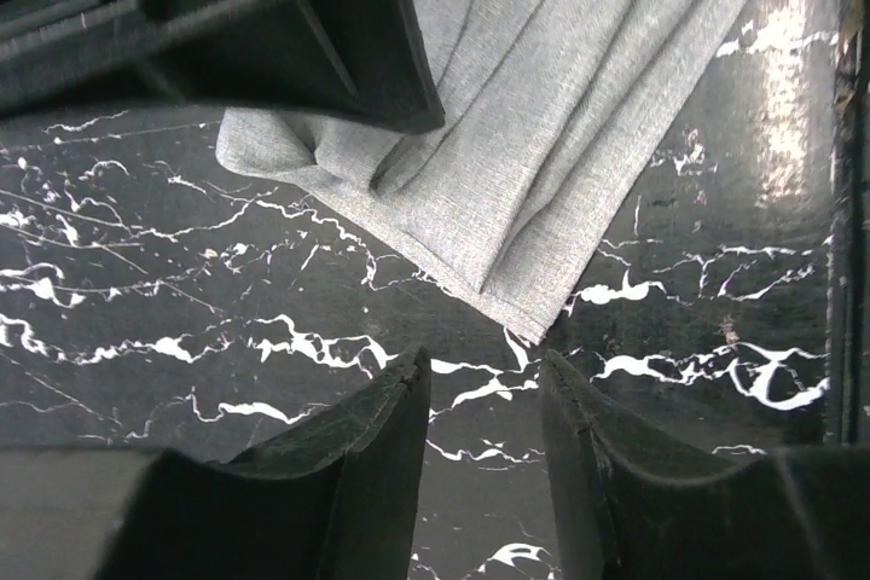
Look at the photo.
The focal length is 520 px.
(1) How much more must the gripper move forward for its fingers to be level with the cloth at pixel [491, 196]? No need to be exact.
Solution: 8cm.
